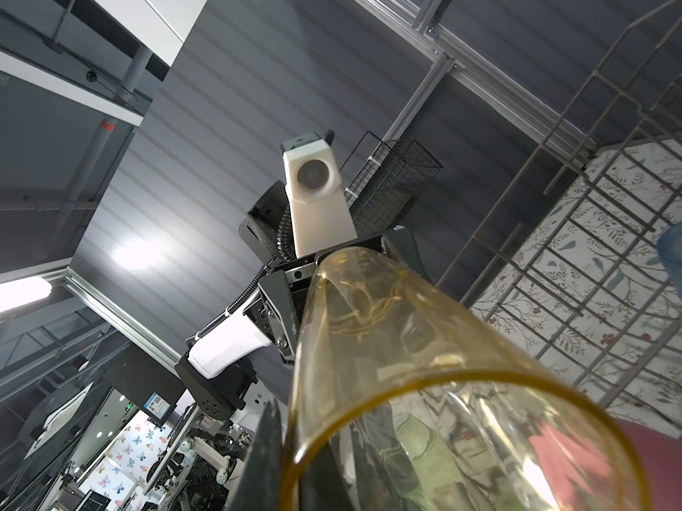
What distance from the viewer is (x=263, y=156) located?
0.738 metres

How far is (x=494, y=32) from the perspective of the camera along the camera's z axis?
0.633 m

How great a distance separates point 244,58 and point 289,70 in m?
0.115

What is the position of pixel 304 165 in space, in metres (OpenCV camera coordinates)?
(-0.026, -0.056, 0.196)

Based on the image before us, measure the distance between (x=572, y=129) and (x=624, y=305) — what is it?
44.9cm

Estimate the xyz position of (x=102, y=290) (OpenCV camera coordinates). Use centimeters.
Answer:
(-68.9, 9.7, 76.9)

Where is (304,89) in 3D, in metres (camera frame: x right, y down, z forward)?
(-0.092, -0.381, 0.719)

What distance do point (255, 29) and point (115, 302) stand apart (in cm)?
78.5

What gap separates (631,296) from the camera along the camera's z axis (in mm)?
473

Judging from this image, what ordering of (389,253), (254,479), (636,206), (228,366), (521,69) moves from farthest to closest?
(521,69)
(636,206)
(228,366)
(389,253)
(254,479)

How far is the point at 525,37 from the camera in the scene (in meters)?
0.608

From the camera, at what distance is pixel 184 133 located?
716 millimetres

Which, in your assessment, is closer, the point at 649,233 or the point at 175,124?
the point at 649,233

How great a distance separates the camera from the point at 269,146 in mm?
734

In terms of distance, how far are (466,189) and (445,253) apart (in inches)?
5.99

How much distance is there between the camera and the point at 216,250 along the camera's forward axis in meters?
0.769

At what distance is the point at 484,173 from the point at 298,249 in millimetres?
682

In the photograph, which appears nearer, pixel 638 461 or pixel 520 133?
pixel 638 461

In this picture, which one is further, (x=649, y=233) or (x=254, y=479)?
(x=649, y=233)

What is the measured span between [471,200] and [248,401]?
2.170ft

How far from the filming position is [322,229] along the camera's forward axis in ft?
0.743

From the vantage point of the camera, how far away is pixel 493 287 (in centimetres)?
72.5

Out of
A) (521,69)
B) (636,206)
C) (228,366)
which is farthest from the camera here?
(521,69)
